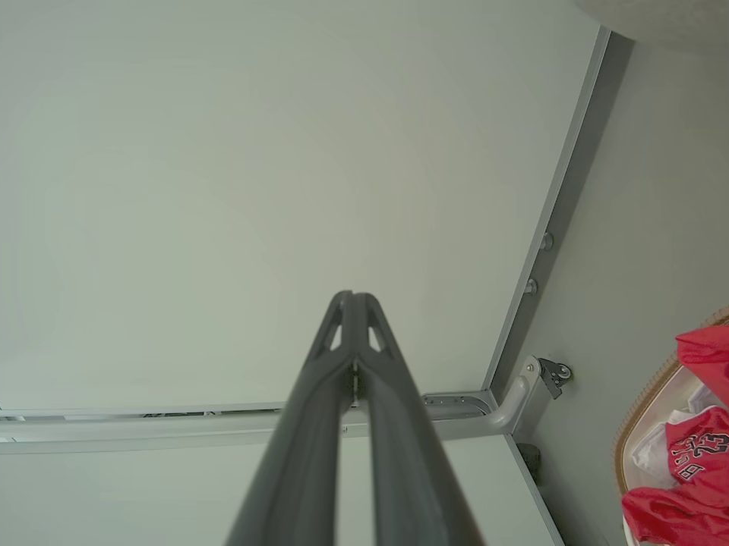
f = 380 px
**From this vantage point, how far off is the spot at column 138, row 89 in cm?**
Around 49.9 cm.

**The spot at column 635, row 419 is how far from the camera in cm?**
Around 42.4 cm.

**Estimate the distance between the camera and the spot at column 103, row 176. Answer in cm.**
Around 54.7 cm.

